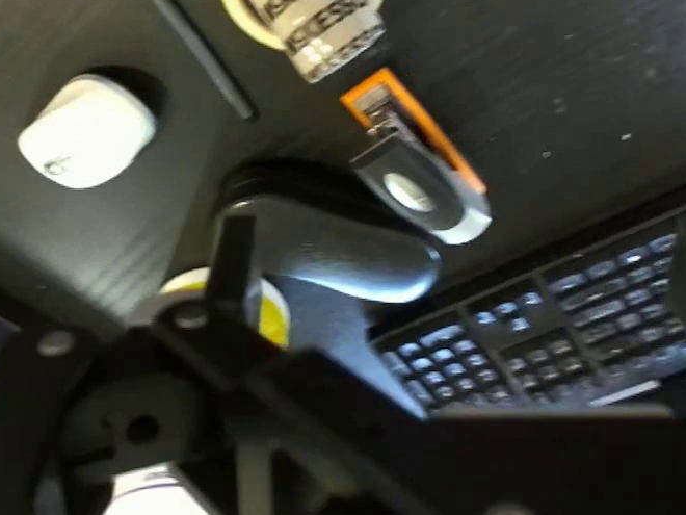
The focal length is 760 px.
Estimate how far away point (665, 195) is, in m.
0.545
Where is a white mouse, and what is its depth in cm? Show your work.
Position in the image: (95, 127)
Edge pixels: (50, 101), (124, 167)
Size in pixels = sqrt((124 - 50)^2 + (167 - 101)^2) = 99 px
Physical size ≈ 6.2 cm
Distance = focal length * physical size / size in pixels = 760 * 6.2 / 99 = 47.6 cm
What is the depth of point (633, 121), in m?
0.509
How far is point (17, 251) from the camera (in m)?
0.585
